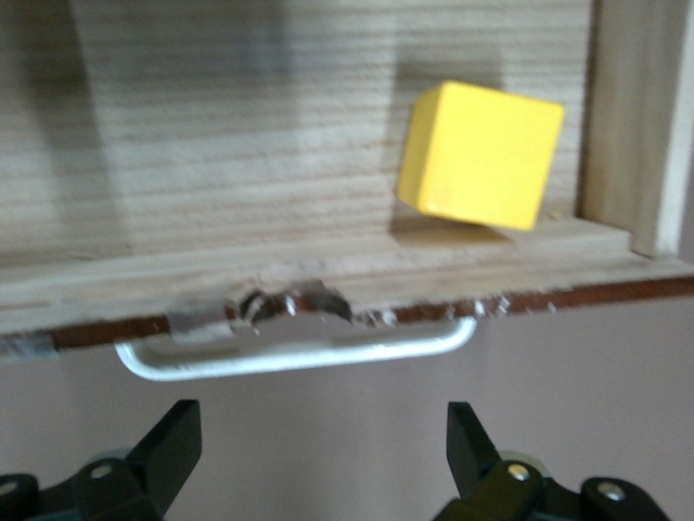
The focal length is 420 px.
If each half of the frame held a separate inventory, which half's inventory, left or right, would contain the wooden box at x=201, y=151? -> left
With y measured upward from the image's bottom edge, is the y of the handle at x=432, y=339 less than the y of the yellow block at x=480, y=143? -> yes
